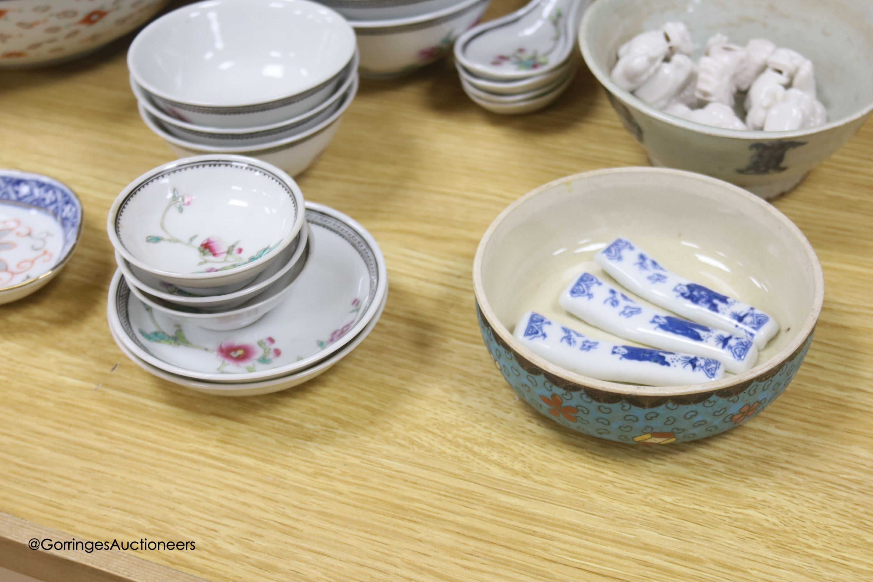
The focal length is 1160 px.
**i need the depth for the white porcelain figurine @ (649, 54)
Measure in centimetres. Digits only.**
59.7

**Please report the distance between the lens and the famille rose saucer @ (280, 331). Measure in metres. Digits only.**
0.539

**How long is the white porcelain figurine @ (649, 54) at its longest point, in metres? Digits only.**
0.046

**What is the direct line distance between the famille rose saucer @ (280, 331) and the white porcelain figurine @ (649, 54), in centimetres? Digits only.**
23.6

